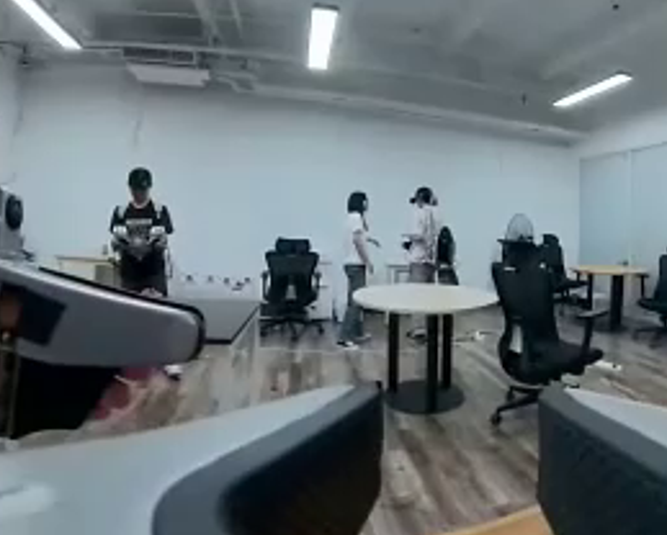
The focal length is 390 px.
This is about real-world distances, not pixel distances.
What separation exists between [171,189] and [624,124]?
19.765ft

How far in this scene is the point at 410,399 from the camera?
8.673 ft

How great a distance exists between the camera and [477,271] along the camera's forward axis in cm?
506.7

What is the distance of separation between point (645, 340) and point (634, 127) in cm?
287.2

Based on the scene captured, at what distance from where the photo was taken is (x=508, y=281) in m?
2.051

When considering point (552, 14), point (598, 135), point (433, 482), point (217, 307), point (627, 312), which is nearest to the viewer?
point (433, 482)

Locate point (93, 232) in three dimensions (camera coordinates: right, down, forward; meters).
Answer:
(-2.997, -0.340, 4.817)

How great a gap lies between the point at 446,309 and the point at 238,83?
369.0 centimetres

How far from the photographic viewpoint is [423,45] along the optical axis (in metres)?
4.451

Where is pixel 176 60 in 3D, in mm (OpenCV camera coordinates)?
(-1906, -2247, 4148)

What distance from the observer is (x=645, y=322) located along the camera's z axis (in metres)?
3.722

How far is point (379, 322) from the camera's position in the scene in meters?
4.811

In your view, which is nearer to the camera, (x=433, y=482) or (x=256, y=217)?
(x=433, y=482)

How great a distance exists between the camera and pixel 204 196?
486.8 cm

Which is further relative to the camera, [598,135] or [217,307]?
[598,135]

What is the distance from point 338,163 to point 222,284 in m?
2.045

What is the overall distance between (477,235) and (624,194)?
84.21 inches

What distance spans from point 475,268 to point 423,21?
3.278 m

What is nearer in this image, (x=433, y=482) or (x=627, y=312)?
(x=433, y=482)

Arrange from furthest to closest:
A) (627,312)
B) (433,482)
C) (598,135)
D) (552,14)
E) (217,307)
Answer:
(598,135) → (627,312) → (552,14) → (217,307) → (433,482)

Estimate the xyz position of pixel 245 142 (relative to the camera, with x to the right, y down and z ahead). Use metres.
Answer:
(-1.139, -1.518, 4.854)

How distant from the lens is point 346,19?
158.05 inches

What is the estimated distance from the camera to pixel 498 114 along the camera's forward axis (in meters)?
4.780
